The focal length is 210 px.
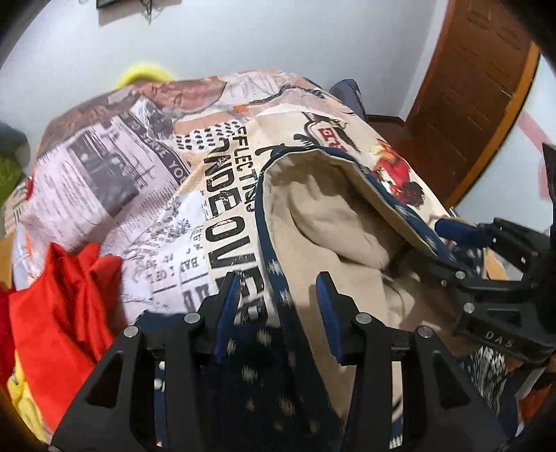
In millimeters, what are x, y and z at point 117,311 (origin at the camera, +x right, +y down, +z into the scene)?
(-173, 93, 166)

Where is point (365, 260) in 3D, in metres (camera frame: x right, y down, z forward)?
(0.068, 0.028, 0.156)

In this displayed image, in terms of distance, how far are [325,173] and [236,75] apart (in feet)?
1.35

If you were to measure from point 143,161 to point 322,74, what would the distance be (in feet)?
4.26

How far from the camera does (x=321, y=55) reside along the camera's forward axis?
3.204 feet

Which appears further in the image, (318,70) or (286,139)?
(318,70)

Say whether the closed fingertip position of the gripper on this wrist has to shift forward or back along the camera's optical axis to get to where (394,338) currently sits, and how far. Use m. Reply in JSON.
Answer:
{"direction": "back", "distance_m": 0.065}

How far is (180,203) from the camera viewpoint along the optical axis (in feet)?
0.87

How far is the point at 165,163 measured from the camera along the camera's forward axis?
0.914 feet

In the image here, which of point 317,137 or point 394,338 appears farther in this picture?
point 317,137

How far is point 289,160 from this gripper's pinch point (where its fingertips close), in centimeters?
8.4

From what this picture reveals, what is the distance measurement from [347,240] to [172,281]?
0.532 ft

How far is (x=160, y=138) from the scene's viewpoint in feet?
0.95

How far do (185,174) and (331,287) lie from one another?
10.88 inches

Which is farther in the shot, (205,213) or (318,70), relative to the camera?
(318,70)

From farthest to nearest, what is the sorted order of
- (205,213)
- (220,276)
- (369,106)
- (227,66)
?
(369,106), (227,66), (205,213), (220,276)

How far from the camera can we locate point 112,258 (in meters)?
0.18

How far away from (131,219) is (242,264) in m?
0.19

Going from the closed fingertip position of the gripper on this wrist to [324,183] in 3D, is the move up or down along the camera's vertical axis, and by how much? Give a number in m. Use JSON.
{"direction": "up", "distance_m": 0.066}

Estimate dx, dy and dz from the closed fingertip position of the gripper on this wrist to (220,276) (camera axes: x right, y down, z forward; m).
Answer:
(-0.051, 0.012, 0.051)

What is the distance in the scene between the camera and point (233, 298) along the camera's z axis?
10.0 cm

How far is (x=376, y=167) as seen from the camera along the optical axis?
0.36 m

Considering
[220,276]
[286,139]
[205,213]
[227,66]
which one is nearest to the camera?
[220,276]

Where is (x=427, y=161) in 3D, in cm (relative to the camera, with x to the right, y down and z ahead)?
(127.3, -54.4, 144.6)

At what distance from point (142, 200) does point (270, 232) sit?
22.0cm

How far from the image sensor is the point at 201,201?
26.7cm

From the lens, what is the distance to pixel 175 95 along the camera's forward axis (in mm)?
333
